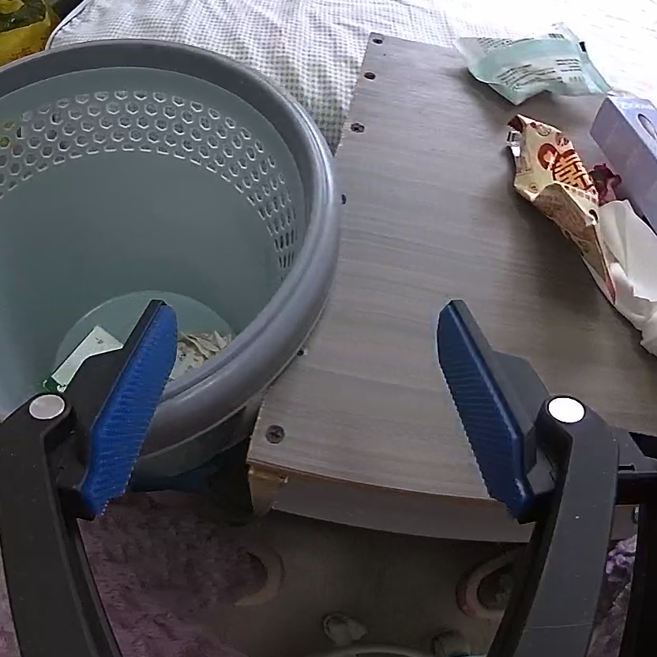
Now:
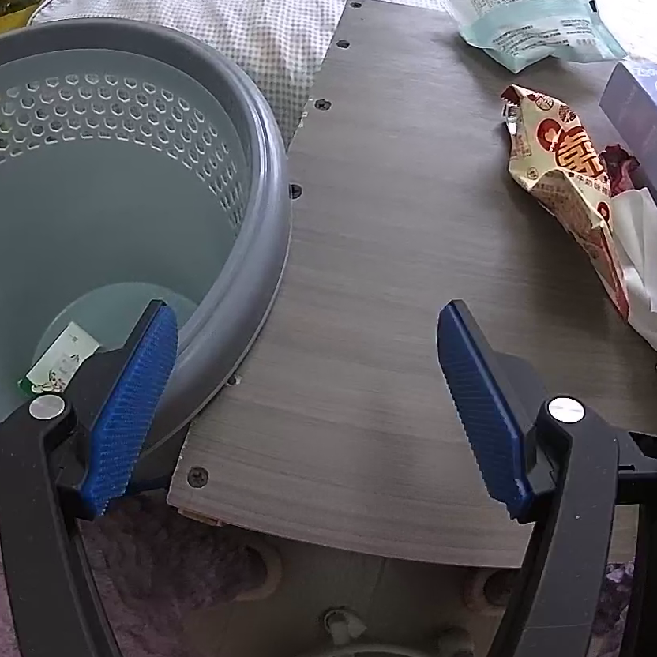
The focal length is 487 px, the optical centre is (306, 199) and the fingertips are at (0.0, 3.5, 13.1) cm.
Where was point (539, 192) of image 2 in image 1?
[540, 202]
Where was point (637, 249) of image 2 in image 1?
[621, 248]
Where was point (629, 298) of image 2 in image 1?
[615, 285]
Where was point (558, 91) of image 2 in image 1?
[555, 121]
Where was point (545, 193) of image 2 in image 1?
[545, 203]
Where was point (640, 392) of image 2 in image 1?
[627, 364]
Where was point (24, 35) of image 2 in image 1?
[71, 50]
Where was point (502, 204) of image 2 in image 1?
[509, 212]
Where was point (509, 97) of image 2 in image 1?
[514, 125]
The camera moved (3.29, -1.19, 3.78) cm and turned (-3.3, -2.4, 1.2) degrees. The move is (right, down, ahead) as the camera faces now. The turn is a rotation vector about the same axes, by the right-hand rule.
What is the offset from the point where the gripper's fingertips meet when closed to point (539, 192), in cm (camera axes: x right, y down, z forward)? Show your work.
Same point in image 1: (540, 202)
Lens distortion: too large to triangulate
Depth by eye ≈ 19.5 cm
Right of the camera ≈ 10.2 cm
Down from the camera ≈ -0.3 cm
Offset = (right, down, depth) − fingertips = (10.2, -0.3, 19.5) − (0.0, 3.5, 13.1) = (10.2, -3.8, 6.4) cm
Between the fingers? no
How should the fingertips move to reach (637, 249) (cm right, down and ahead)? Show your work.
Same point in image 1: (621, 248)
Lens distortion: noticeable, but triangulation still works here
Corrected for the turn = (621, 248) rotated by (3.3, 2.4, -1.2) degrees = (650, 214)
Parallax in y = 214 − 249 = -35 px
Pixels from centre = 214 − 199 = 15 px
Depth = (focal length × move down − pixels from centre × move ahead) / parallax = (487 × (-1.19) − 15 × 3.78) / (-35) = (-579.53 − 56.7) / (-35) = -636.23 / (-35) = 18.2 cm
Right of the camera ≈ 15.0 cm
Down from the camera ≈ 2.3 cm
Offset = (right, down, depth) − fingertips = (15.0, 2.3, 18.2) − (0.0, 3.5, 13.1) = (15.0, -1.2, 5.1) cm
Between the fingers? no
